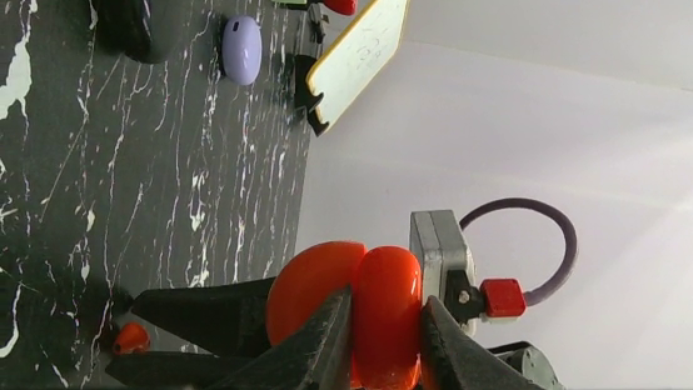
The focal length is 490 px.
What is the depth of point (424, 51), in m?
0.950
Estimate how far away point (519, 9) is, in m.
0.835
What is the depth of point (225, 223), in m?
0.415
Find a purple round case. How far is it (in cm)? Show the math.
Position in the image: (243, 34)
Opposite edges: (240, 16), (244, 84)
Apparent size = √((244 − 240)² + (84 − 16)²) = 68 px
Physical size ≈ 4.6 cm
Distance from the camera = focal length × physical size ÷ apparent size = 490 × 4.6 ÷ 68 = 33.1 cm
